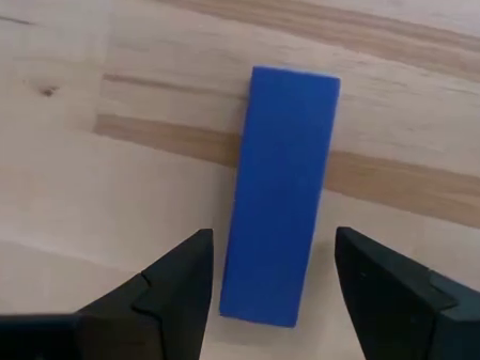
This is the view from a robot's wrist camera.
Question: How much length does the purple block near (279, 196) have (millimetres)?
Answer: 75 mm

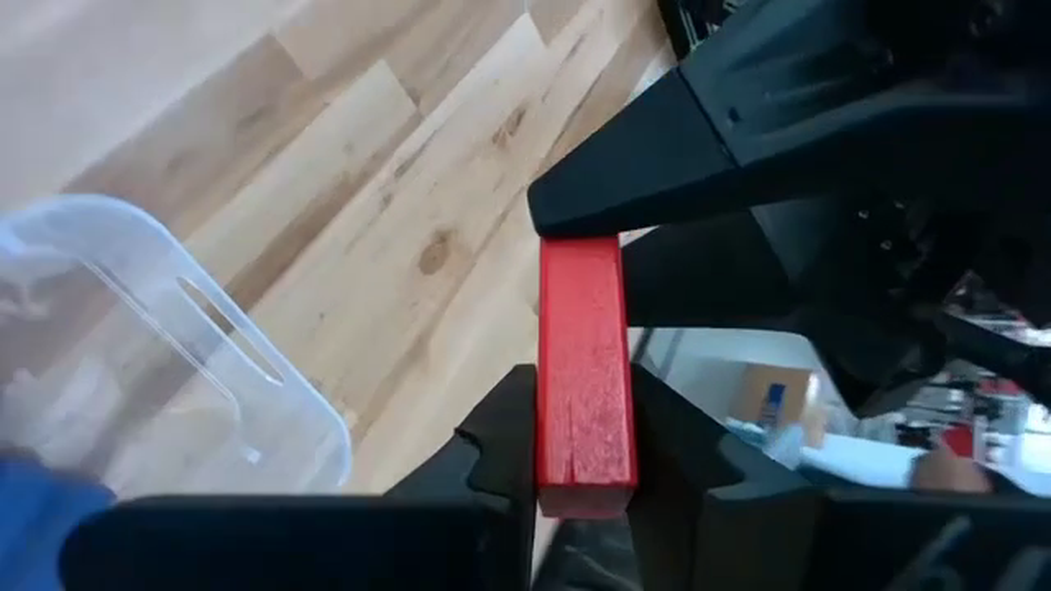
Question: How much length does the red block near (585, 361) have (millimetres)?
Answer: 48 mm

